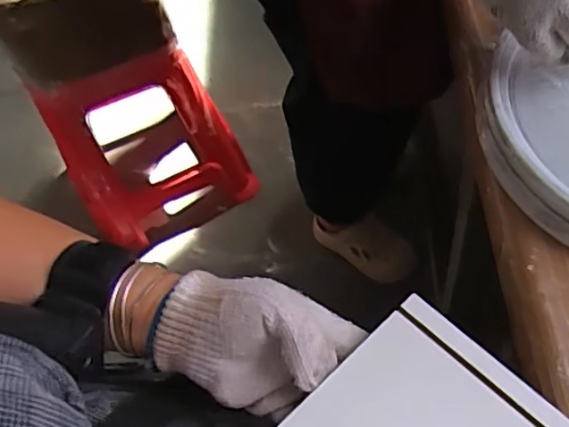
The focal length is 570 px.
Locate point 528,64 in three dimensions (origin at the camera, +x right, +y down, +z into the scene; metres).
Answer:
(0.200, -0.122, 0.450)

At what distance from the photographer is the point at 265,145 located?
1.619m

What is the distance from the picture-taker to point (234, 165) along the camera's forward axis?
1.383 meters

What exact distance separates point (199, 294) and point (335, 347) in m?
0.086

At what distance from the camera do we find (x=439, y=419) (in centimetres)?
30.5

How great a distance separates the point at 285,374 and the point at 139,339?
9.2cm

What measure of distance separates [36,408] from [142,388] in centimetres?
19.2

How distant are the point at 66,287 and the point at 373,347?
0.183m

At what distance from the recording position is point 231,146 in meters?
1.388

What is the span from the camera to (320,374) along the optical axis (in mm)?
328

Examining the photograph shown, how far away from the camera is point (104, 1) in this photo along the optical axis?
1031 mm

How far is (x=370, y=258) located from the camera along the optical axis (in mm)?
1202

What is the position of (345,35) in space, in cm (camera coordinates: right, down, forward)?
(8.9, -23.8, 80.4)

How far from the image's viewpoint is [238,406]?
1.160 feet

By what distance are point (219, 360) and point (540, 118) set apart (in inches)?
11.87

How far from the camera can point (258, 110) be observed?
1.620 meters

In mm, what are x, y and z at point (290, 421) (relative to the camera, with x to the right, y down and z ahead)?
(4, 120, 319)

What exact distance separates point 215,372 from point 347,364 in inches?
3.10
